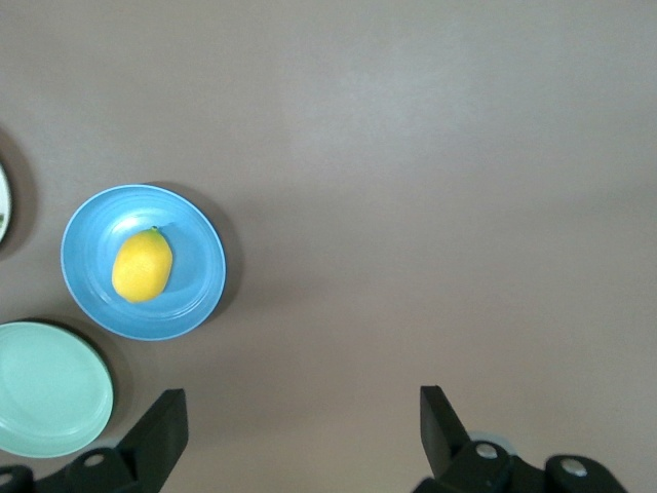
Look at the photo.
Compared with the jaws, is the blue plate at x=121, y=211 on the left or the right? left
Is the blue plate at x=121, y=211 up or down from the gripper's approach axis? up
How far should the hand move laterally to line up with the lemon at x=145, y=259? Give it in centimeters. 20 left
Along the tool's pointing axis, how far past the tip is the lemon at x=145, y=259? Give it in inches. 12
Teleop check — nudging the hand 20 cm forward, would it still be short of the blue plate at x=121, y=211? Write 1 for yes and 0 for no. 1
